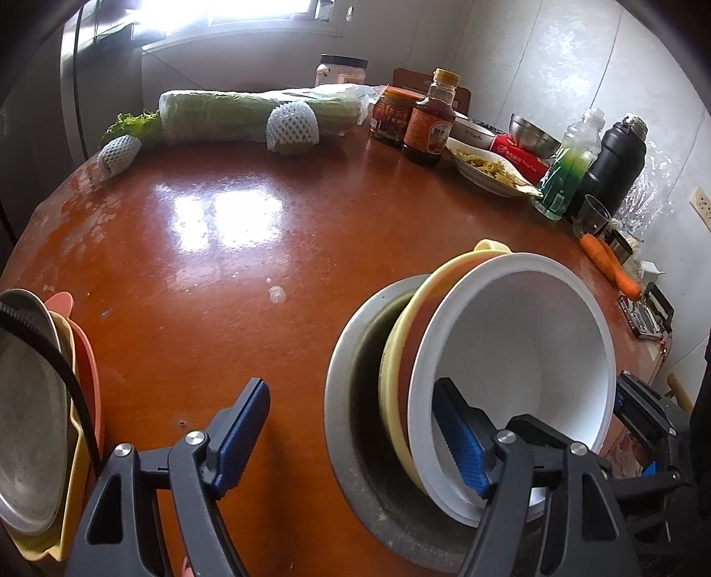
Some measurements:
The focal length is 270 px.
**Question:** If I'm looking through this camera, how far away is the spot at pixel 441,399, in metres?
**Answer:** 0.096 metres

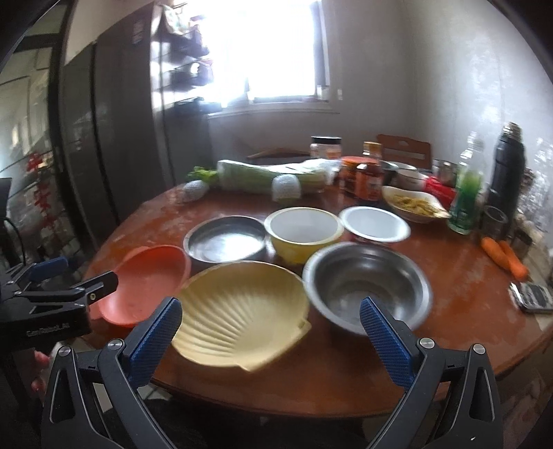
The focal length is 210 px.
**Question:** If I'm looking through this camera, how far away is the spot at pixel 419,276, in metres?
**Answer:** 0.206 metres

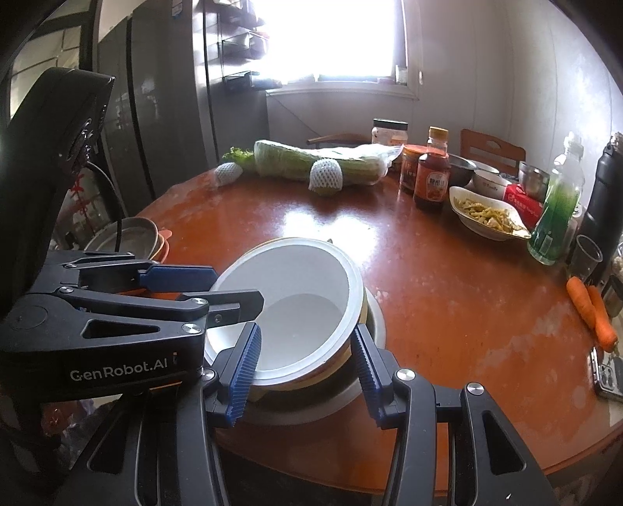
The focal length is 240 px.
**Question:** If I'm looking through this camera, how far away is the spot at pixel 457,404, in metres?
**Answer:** 0.062 metres

